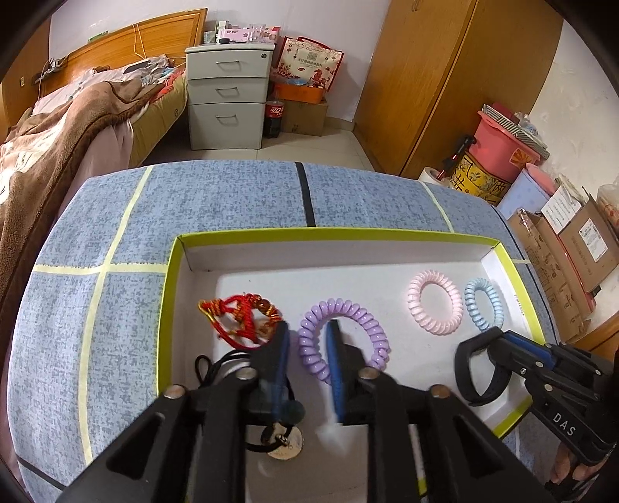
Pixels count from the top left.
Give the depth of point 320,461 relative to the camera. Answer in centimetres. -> The depth is 9.2 centimetres.
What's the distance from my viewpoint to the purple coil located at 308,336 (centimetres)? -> Estimated at 12.7 centimetres.
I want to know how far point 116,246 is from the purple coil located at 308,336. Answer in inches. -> Close to 6.1 inches.
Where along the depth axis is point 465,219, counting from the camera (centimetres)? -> I'd estimate 23.7 centimetres.
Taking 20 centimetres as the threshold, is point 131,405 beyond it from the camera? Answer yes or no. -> no
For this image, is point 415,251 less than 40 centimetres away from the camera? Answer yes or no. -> yes
